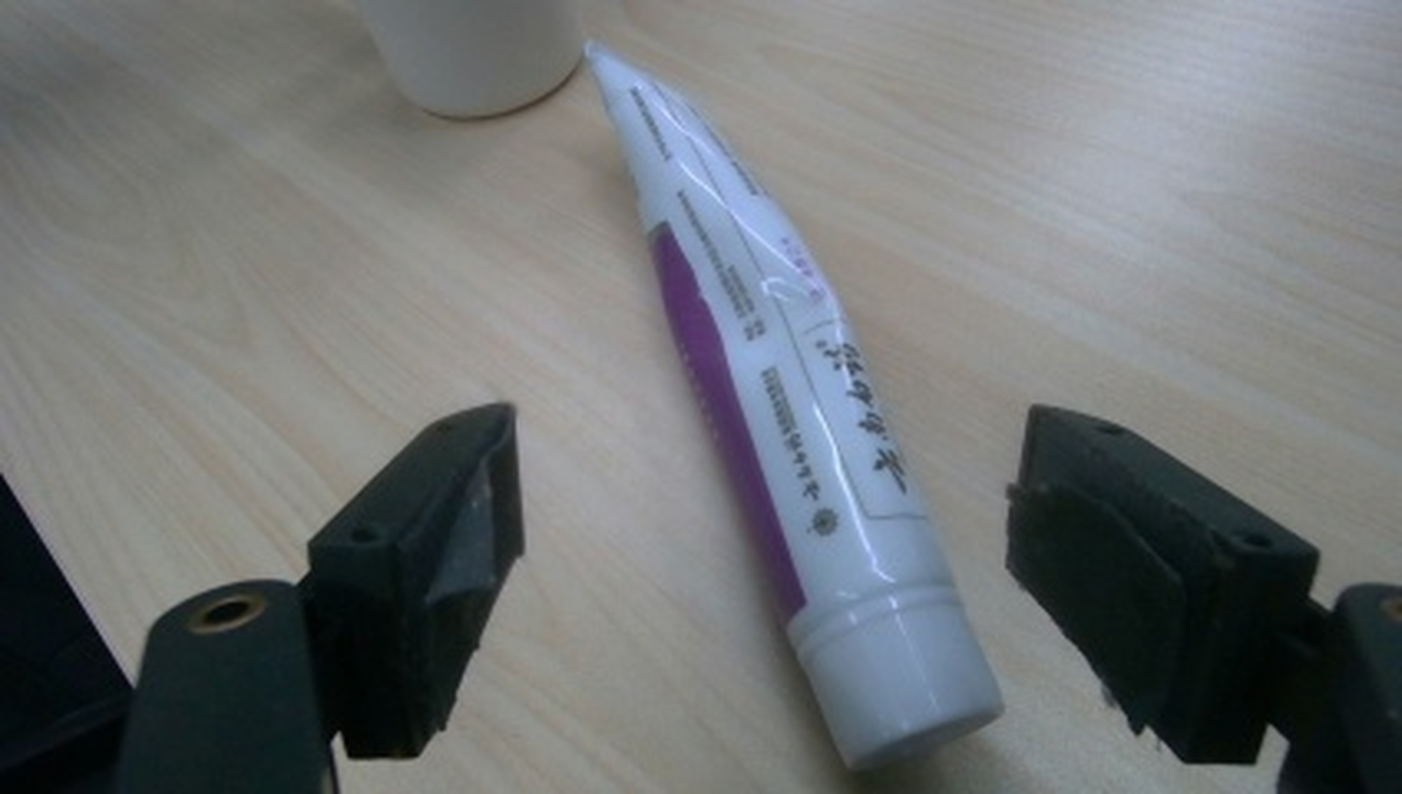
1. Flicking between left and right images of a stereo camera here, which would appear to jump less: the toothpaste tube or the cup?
the cup
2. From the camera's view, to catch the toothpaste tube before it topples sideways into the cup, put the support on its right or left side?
left
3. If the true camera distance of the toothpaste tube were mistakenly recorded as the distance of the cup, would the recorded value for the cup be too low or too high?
too low
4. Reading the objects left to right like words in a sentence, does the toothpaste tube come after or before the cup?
after
